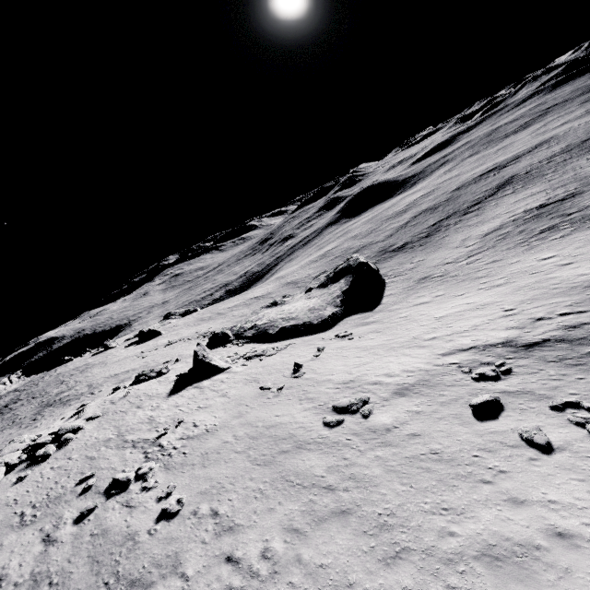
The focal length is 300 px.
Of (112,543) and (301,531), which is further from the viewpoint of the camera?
(112,543)

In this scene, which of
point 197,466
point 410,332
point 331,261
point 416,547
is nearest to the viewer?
point 416,547

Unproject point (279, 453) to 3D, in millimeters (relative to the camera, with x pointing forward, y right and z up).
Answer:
(13836, -713, -7415)

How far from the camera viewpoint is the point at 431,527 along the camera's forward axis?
28.6 feet

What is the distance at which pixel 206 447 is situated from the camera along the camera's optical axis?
52.0 feet

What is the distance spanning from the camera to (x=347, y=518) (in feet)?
32.1

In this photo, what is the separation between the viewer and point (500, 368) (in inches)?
617

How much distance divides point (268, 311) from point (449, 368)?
124 ft

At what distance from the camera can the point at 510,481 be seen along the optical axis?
9406 millimetres

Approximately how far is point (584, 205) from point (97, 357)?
3374 inches

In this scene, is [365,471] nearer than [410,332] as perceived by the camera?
Yes

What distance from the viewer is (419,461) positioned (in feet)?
36.7

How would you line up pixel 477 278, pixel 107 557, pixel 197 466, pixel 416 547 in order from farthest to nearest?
pixel 477 278 > pixel 197 466 > pixel 107 557 > pixel 416 547

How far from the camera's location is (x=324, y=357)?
80.5 ft

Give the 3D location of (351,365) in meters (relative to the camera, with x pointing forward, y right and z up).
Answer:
(21.11, 4.06, -5.05)

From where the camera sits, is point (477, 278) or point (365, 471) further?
point (477, 278)

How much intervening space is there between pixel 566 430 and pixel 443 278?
27.6m

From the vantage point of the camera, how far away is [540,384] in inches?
535

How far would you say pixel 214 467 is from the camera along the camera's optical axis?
14062 millimetres

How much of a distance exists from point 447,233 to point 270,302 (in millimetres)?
34183

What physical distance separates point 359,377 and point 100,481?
15190 mm

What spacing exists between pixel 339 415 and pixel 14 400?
2851 inches

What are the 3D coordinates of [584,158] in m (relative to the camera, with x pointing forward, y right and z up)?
(47.31, 46.35, 21.96)
